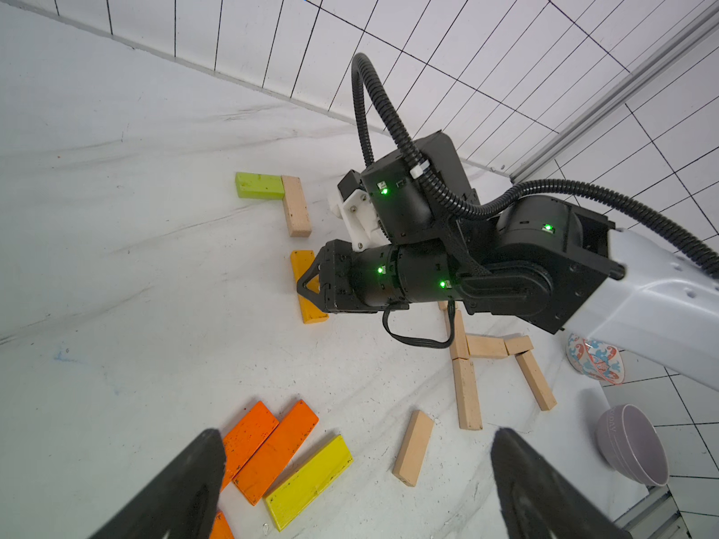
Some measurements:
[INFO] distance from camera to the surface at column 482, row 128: 28.0 inches
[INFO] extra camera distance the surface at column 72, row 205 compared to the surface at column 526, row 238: 4.1 inches
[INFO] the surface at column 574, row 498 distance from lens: 2.7 inches
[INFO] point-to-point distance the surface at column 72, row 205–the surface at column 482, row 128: 29.4 inches
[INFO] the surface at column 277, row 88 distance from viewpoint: 21.0 inches
